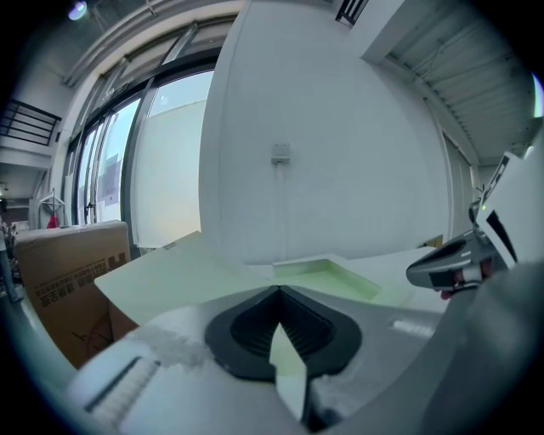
What distance is the spot at pixel (248, 224) from the camera at? Answer in a sentence.

The z-distance from the camera to the spot at pixel (248, 224) is 56.0 cm.

Camera distance of the spot at pixel (212, 154)? Answer in a sentence.

The image puts the spot at pixel (212, 154) at a depth of 50.7 cm.

Not the pixel distance, the real one: how far is the spot at pixel (368, 138) from the spot at pixel (262, 251)? Answer in a sentence.

The spot at pixel (262, 251) lies at a distance from the spot at pixel (368, 138) of about 86.5 cm.

Judging by depth only, is the spot at pixel (351, 124) nearer to the viewer than the spot at pixel (184, 197)? (yes/no)

Yes.

For the log: distance between the spot at pixel (212, 154) and the spot at pixel (248, 224)? Answer in a sentence.

The 3D distance between the spot at pixel (212, 154) and the spot at pixel (248, 224) comes to 36.3 cm.

i need the depth for the spot at pixel (262, 251)
Answer in a sentence.

From where the picture was taken, the spot at pixel (262, 251) is about 57.4 cm away.

Depth estimate for the spot at pixel (345, 251), please. Answer in a sentence.

From the lens, the spot at pixel (345, 251) is about 60.7 cm away.

